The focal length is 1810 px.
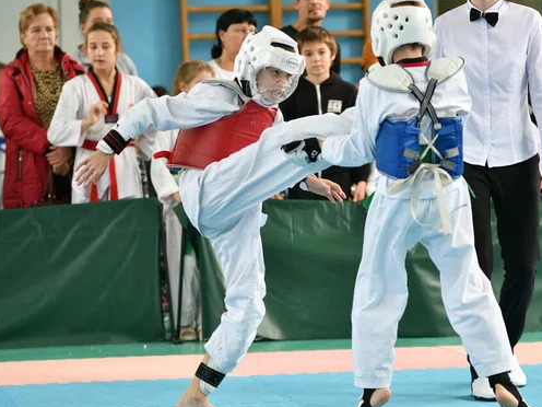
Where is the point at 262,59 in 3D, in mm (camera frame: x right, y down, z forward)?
(-34, -591, 7444)

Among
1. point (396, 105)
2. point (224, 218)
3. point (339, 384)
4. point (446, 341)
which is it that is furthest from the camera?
point (446, 341)

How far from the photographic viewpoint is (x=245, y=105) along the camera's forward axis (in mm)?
7657

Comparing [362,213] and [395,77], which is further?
[362,213]

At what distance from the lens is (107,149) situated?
23.9 feet

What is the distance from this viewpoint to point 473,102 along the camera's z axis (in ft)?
27.2

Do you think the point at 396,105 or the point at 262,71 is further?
the point at 262,71

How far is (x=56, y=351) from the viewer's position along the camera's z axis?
11.6 meters

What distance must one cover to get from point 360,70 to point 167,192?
26.4 feet

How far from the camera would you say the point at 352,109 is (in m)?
6.78

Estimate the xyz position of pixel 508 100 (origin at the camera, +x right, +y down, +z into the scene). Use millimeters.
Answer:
(1087, -472, 8262)

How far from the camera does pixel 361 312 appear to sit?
6.49 metres

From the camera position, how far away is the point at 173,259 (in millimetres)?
12178

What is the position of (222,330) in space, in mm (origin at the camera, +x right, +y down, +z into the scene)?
(-203, 531, 7538)

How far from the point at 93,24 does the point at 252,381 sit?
400 cm

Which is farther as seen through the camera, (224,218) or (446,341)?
(446,341)

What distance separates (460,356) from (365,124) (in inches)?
172

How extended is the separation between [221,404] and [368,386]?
6.31 feet

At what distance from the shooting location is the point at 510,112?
8241 millimetres

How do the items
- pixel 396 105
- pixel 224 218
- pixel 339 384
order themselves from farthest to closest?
pixel 339 384 → pixel 224 218 → pixel 396 105

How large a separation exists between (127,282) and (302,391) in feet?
11.6

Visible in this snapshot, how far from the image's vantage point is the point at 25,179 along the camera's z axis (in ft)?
40.8

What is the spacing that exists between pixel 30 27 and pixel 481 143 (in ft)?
16.6
